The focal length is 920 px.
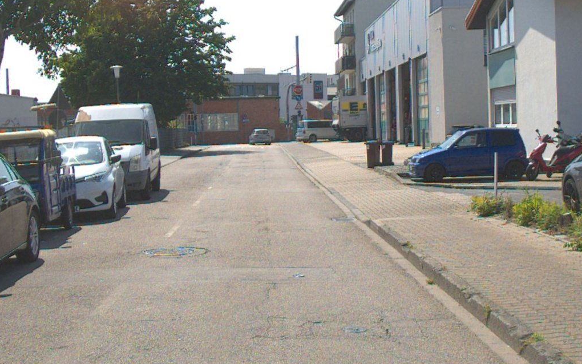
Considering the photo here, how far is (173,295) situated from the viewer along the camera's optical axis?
8.95 metres

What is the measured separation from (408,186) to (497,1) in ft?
37.3

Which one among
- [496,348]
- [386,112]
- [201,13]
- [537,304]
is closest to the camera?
[496,348]

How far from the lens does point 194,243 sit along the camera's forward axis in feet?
42.9

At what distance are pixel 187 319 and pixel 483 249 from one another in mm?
4758

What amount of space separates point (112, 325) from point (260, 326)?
119cm

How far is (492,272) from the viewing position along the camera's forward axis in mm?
9364

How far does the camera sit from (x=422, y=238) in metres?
12.6

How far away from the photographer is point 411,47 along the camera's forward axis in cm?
5262

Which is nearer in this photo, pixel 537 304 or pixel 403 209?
pixel 537 304

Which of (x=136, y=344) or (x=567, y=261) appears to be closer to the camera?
(x=136, y=344)

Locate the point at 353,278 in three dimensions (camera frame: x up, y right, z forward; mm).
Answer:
(-1002, 683, 10108)

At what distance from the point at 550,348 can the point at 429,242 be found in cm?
598

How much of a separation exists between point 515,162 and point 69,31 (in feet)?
47.9

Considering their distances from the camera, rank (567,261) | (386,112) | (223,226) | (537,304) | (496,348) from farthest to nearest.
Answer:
(386,112), (223,226), (567,261), (537,304), (496,348)

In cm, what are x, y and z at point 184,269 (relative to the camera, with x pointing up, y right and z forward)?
(-96, -122, 1061)

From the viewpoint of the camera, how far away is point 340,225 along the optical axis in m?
15.9

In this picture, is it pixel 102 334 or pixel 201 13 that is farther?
pixel 201 13

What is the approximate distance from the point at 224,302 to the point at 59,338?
193 centimetres

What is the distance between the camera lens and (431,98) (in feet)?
153

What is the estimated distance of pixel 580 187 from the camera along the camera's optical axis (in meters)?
15.3

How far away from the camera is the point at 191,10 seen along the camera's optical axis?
6772cm

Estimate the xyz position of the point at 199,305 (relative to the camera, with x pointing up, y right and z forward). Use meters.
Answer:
(-1.06, -0.82, 8.31)
